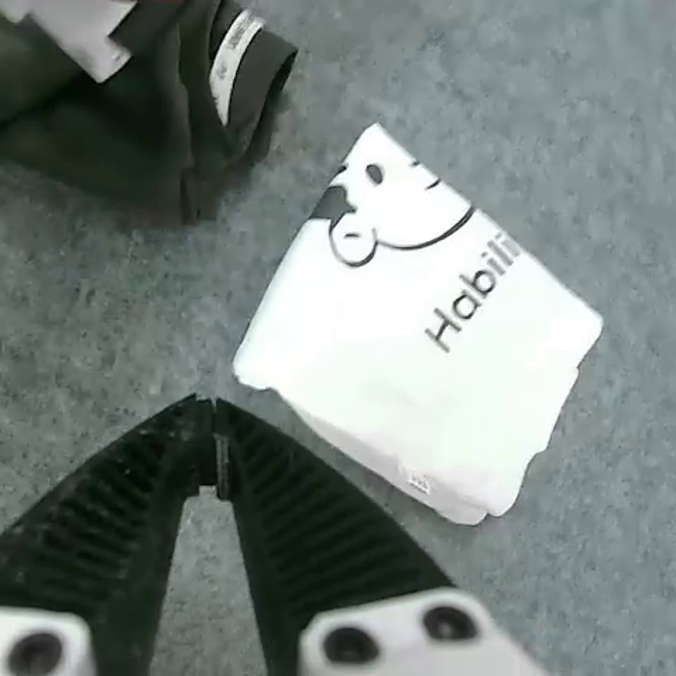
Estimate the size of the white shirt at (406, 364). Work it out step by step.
Real span ≈ 13.6 cm
Opposite edges: (348, 455), (497, 225)
Span in pixels = sqrt((497 - 348)^2 + (455 - 225)^2) = 274 px
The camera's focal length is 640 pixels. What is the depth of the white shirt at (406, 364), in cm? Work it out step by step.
Distance = focal length * real span / span in pixels = 640 * 13.6 / 274 = 31.8 cm
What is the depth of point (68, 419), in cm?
27.2
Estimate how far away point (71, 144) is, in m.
0.253
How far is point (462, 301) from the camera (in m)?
0.315
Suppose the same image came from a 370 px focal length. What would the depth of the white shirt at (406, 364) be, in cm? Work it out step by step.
Distance = focal length * real span / span in pixels = 370 * 13.6 / 274 = 18.4 cm
